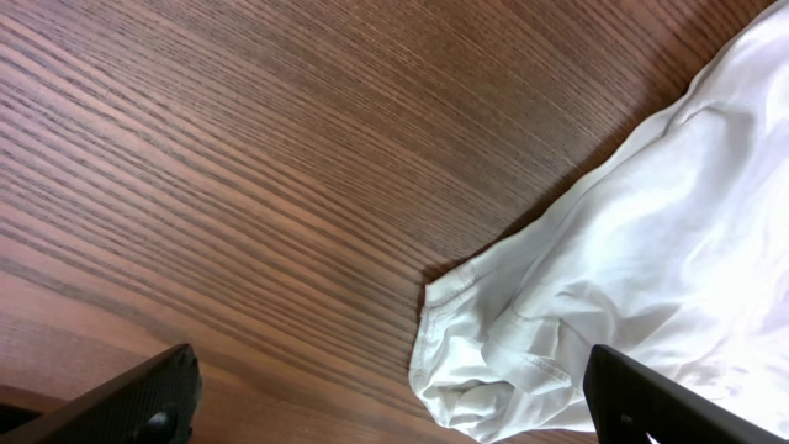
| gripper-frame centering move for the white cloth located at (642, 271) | Right 134 mm and down 46 mm. |
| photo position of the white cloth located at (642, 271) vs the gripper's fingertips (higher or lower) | Higher. |
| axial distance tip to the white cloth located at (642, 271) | 111 mm. |
